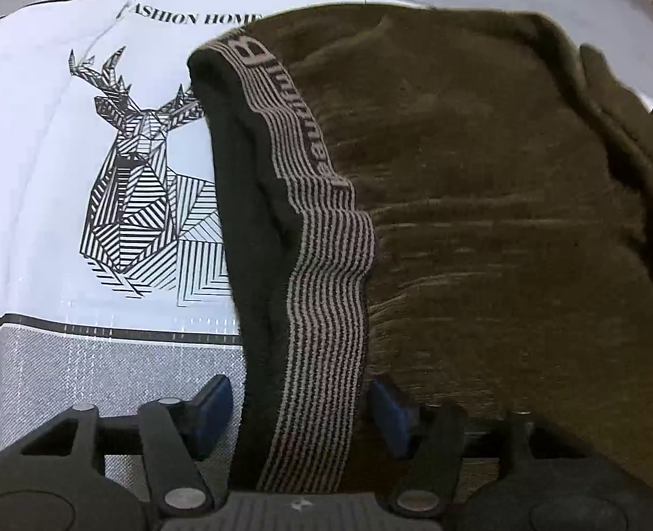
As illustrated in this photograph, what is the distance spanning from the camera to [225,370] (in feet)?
0.530

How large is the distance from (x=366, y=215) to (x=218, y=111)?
9.8 cm

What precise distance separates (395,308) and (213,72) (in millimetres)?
157

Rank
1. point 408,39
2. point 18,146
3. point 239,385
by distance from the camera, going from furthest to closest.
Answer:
point 408,39, point 18,146, point 239,385

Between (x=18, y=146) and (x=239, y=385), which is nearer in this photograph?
(x=239, y=385)

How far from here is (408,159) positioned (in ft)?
0.675

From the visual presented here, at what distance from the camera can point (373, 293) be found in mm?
170

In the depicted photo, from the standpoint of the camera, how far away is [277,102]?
198mm

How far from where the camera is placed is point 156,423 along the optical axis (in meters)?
0.085

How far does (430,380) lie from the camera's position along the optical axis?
0.536ft

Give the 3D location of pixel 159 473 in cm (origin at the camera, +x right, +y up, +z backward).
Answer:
(-3.2, -4.0, -6.4)

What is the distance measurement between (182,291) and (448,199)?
140mm

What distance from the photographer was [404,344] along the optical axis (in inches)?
6.50

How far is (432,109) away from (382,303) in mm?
131

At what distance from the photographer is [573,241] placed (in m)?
0.204

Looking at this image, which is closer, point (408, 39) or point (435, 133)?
point (435, 133)

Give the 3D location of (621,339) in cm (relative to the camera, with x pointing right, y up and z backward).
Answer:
(18.2, -4.1, -18.9)

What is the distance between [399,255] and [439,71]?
0.156 m

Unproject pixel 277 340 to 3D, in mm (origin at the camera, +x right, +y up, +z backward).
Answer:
(-19, -29, -150)

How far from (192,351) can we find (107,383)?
0.042 metres

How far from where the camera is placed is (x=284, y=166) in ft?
0.597

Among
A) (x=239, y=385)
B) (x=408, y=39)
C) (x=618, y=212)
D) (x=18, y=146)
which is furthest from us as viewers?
(x=408, y=39)

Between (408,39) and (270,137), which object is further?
(408,39)
